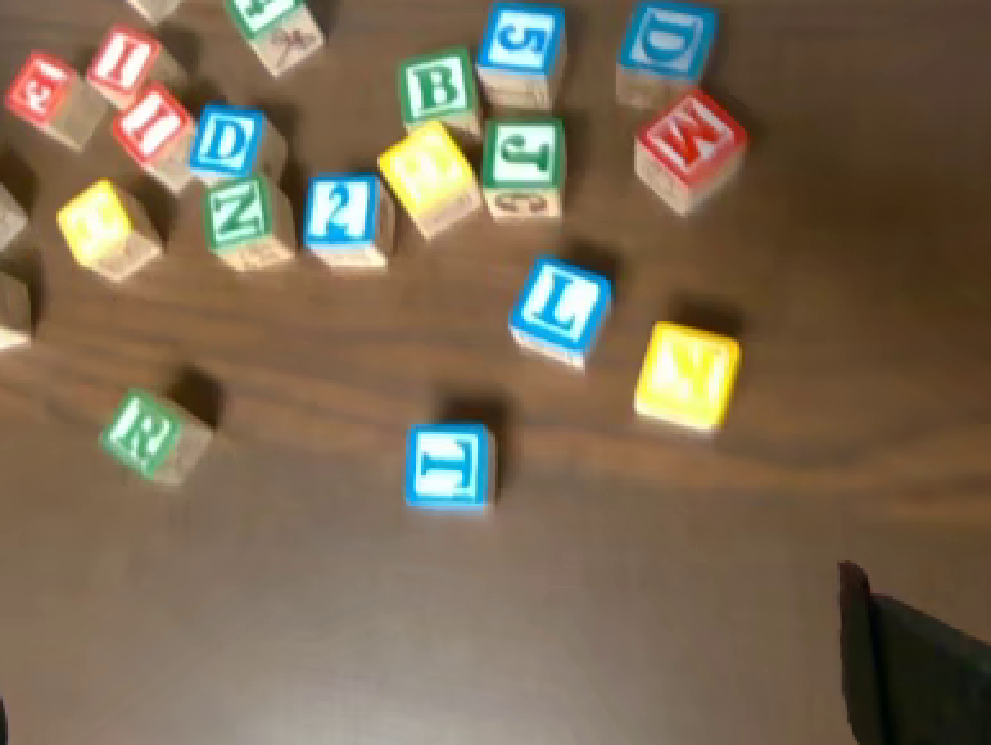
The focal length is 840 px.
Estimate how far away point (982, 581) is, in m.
0.288
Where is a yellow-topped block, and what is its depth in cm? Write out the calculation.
Pixel: (684, 391)
Opposite edges: (675, 422), (700, 330)
Size in pixels = sqrt((700 - 675)**2 + (422 - 330)**2) = 95 px
Physical size ~ 3.4 cm
Distance = focal length * physical size / size in pixels = 840 * 3.4 / 95 = 30.1 cm
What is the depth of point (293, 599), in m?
0.349
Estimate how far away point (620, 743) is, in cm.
30.8
